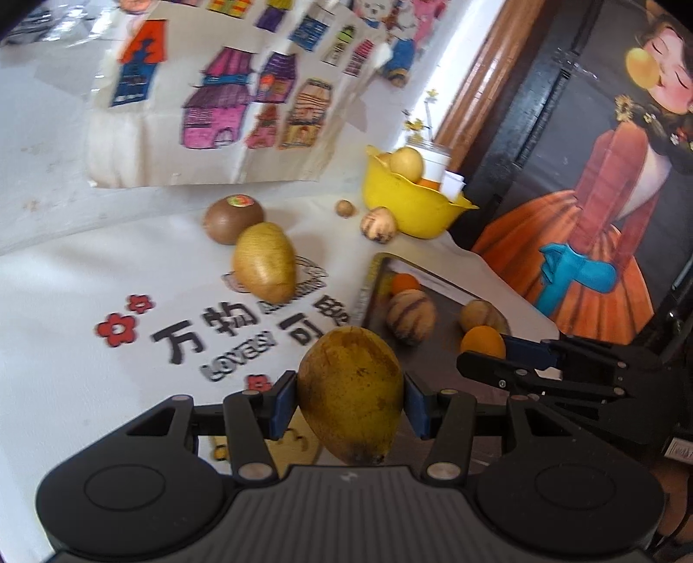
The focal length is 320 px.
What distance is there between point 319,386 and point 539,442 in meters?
0.089

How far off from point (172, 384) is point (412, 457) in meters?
0.165

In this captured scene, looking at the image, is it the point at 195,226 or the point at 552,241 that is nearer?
the point at 195,226

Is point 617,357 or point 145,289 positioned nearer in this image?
point 617,357

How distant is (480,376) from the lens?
197 millimetres

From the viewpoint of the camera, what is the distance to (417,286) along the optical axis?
363 millimetres

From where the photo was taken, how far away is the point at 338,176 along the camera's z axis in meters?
0.544

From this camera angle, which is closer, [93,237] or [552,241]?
[93,237]

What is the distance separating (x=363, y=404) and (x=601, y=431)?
0.374 feet

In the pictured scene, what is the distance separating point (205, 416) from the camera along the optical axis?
86 millimetres

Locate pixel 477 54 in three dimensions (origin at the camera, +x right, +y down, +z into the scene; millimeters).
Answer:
(263, -500, 473)

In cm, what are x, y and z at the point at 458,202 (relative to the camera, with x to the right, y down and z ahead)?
(20.6, -18.4, 56.4)

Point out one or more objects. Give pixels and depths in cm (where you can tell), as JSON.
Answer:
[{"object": "mango", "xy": [351, 399], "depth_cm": 12.5}, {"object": "wavy-rimmed yellow plastic bowl", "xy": [412, 208], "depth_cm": 48.6}, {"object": "brown kiwi", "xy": [233, 217], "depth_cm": 28.0}, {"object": "orange skirt", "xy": [610, 249], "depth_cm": 65.8}, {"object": "white cloth", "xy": [65, 312]}, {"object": "striped tan fruit", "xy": [410, 316], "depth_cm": 28.9}]

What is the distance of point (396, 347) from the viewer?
29.6cm

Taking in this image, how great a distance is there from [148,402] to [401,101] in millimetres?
616

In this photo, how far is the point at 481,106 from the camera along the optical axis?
1.692 feet

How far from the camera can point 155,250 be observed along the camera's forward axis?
252mm

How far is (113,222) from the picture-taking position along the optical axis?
0.248 metres
